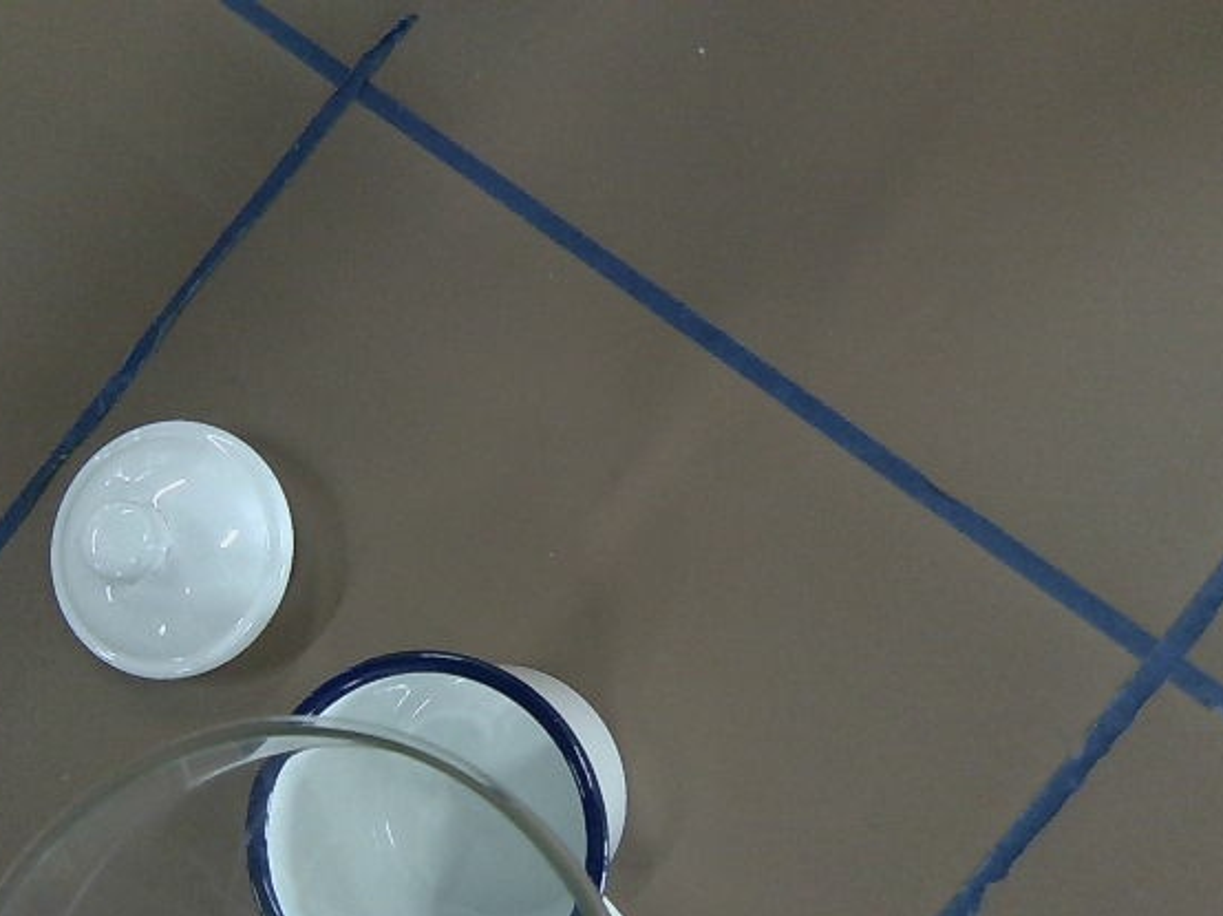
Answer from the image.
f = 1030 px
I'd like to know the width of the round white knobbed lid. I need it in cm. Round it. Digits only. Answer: 11
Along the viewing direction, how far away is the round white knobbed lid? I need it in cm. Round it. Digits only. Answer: 41
